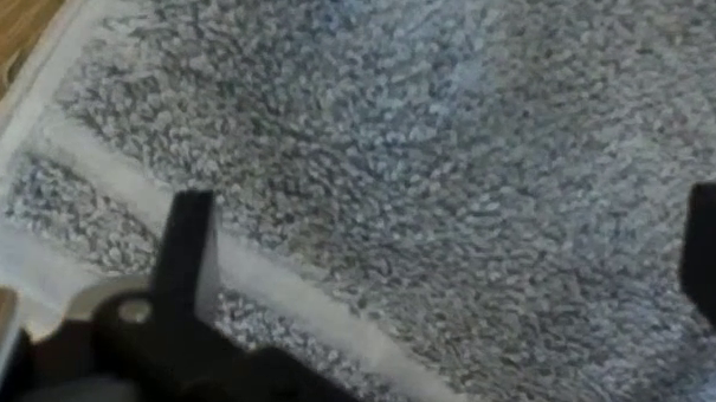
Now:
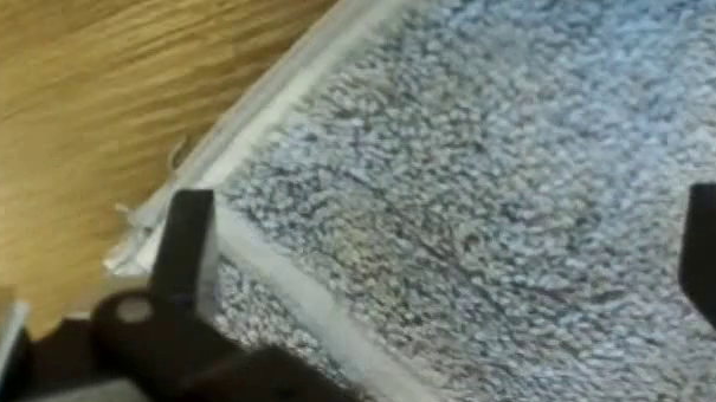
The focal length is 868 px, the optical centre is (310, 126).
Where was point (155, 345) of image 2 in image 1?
on the gripper
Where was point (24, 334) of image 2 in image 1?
on the gripper
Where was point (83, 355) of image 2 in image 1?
on the gripper
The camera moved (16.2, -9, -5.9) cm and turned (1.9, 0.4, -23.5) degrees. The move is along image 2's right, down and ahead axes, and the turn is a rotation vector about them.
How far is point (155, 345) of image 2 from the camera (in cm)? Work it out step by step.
Same point in image 1: it moves with the camera, so can't triangulate
Estimated depth ≈ 10.6 cm
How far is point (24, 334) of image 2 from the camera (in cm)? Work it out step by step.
Same point in image 1: it moves with the camera, so can't triangulate
Estimated depth ≈ 11.0 cm
